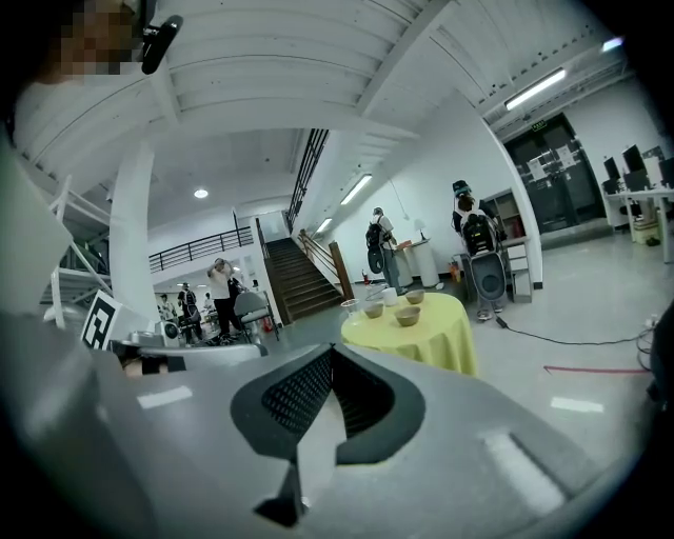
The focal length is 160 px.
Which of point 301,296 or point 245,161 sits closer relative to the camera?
point 301,296

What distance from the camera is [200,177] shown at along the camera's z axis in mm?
4138

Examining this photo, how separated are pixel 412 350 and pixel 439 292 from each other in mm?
1879

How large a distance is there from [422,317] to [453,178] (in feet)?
7.53

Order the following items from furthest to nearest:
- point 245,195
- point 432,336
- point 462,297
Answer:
point 245,195, point 462,297, point 432,336

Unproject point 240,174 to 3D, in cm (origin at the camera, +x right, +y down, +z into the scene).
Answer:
(-358.8, -349.5, 502.3)

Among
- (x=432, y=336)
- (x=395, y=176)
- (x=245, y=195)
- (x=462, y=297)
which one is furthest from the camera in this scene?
(x=245, y=195)

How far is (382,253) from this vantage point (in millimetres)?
2504

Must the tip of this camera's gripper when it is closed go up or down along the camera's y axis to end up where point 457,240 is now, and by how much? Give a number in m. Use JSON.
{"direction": "up", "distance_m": 0.440}

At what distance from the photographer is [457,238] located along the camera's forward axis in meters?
2.02

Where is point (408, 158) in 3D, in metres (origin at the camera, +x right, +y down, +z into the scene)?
(1.252, -1.865, 2.303)

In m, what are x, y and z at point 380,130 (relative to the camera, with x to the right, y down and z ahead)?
(0.594, -1.796, 1.677)

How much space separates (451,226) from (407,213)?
88.4cm

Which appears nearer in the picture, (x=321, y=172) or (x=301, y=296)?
(x=321, y=172)

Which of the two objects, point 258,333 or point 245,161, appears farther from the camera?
point 245,161

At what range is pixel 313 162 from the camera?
306.3 centimetres

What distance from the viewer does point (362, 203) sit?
3.78 m

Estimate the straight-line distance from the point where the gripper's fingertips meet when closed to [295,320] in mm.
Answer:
2913

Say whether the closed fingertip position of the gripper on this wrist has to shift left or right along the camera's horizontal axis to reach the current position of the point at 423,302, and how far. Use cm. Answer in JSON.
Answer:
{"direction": "right", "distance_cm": 46.3}

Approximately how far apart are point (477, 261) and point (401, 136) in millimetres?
2346

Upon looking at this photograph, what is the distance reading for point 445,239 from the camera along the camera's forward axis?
220.2 centimetres

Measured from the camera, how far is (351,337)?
2.091 feet

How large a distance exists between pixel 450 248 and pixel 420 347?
2.37 m

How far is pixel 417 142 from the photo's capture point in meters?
2.03

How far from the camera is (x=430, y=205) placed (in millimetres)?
2279

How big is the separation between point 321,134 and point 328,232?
3.80m

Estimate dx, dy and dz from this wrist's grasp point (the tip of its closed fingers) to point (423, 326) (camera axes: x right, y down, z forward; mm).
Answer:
(332, 170, 416)
